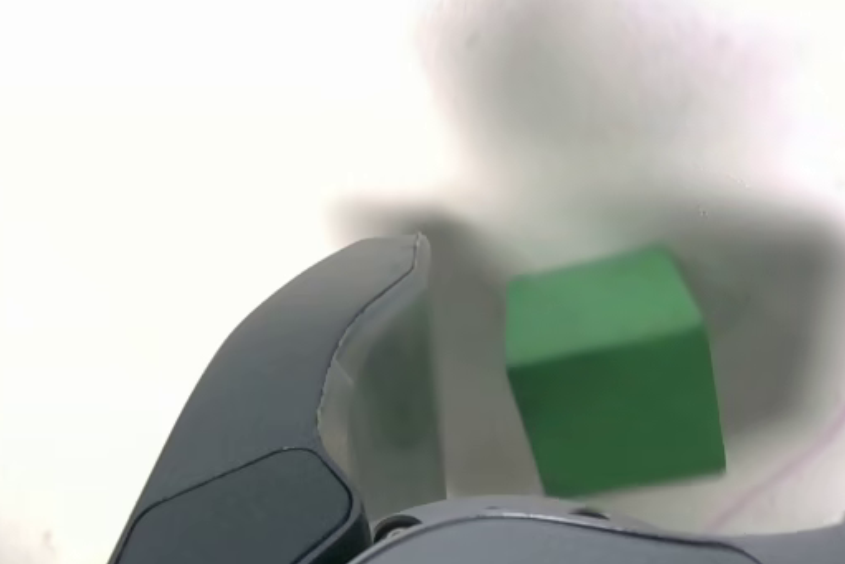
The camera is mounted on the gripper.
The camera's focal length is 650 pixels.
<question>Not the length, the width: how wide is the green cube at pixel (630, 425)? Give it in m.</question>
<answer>I'd put it at 0.038 m.</answer>
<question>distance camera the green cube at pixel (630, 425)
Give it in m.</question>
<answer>Roughly 0.128 m.</answer>
